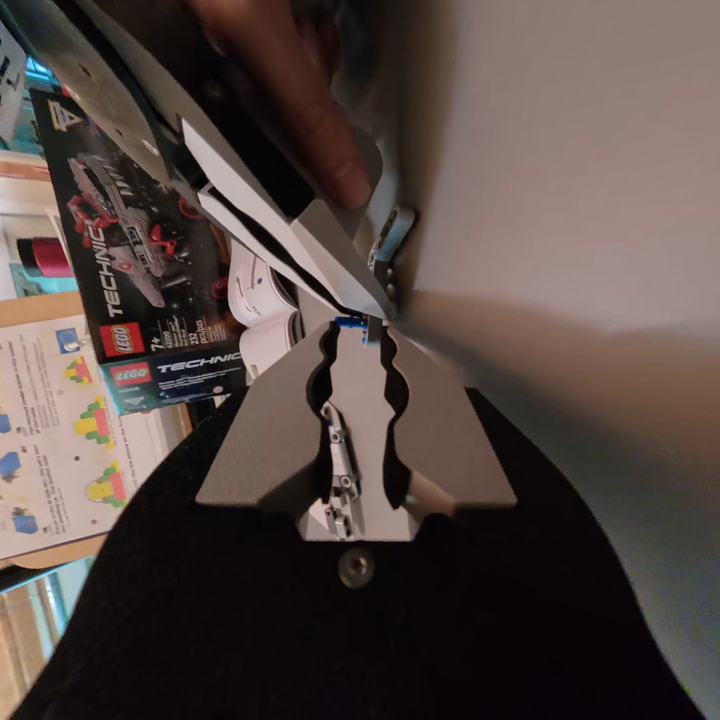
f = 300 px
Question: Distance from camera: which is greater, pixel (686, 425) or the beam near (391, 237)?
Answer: beam near (391, 237)

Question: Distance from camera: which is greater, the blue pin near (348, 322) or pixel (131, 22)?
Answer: blue pin near (348, 322)

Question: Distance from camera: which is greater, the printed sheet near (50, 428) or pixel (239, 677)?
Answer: printed sheet near (50, 428)

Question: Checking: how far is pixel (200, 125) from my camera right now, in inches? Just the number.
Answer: 3.4

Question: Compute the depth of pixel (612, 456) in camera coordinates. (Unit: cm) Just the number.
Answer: 9.1

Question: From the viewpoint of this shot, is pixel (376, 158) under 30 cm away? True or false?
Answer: true

